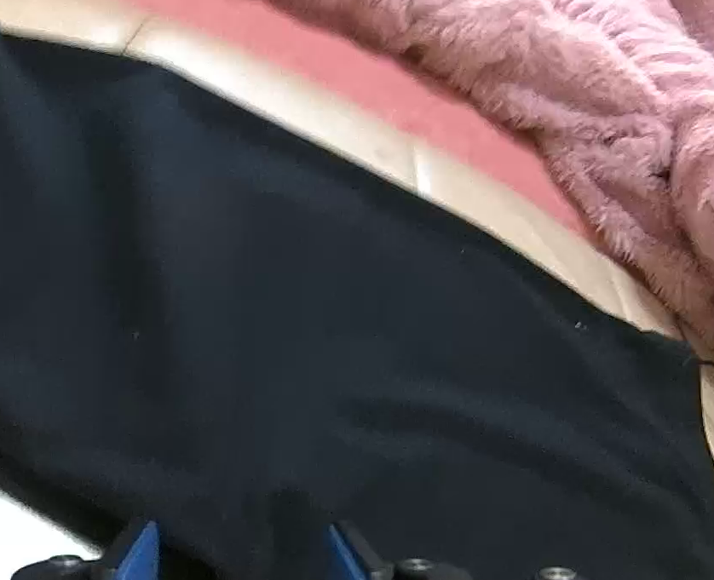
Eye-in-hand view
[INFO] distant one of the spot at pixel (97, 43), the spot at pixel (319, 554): spot at pixel (97, 43)
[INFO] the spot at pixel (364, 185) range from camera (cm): 34.1
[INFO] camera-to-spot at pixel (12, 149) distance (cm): 22.9
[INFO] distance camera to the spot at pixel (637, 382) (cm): 35.9
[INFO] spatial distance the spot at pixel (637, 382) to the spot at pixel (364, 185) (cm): 19.9
